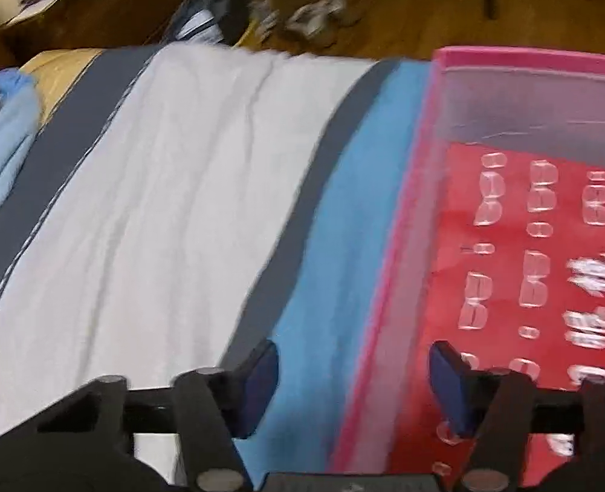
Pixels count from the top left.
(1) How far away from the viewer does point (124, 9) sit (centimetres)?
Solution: Approx. 81 centimetres.
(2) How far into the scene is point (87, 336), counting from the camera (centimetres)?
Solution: Approx. 34 centimetres.
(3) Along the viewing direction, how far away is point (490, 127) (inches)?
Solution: Approx. 11 inches.
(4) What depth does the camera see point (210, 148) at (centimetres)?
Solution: Approx. 42 centimetres.
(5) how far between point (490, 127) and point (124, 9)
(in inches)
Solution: Approx. 34 inches.
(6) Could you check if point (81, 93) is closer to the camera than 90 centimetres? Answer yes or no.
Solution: Yes.
